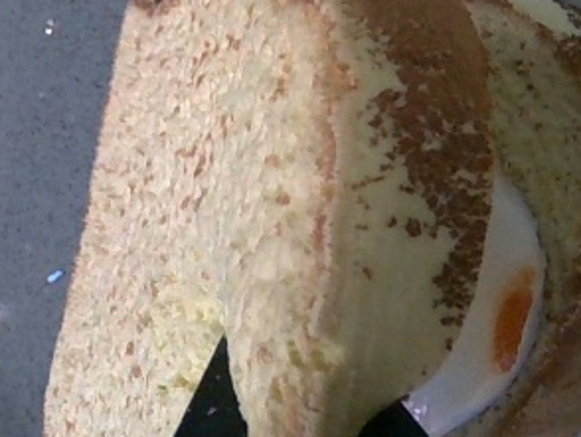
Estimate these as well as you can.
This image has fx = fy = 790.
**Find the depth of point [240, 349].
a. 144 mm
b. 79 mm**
b. 79 mm

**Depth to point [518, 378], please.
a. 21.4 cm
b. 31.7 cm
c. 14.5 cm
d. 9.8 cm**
c. 14.5 cm

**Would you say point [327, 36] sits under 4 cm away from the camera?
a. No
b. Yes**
a. No

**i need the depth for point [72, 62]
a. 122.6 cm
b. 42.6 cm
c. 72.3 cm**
b. 42.6 cm

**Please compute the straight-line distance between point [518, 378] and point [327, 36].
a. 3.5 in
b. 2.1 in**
a. 3.5 in

